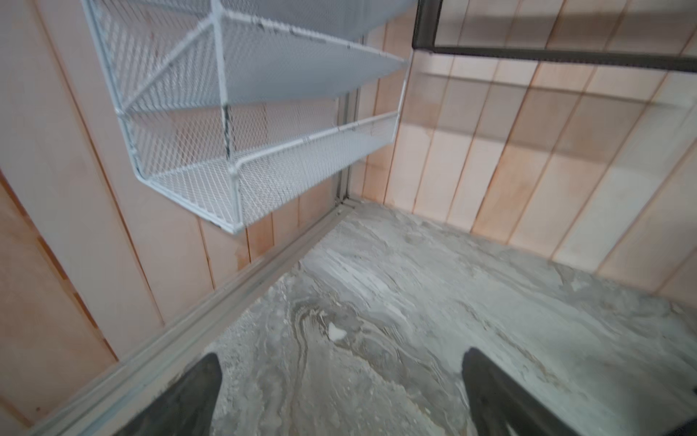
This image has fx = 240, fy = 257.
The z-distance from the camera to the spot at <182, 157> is 24 cm.
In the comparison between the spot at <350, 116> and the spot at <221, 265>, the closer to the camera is the spot at <221, 265>.
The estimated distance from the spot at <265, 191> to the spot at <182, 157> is 12 cm.
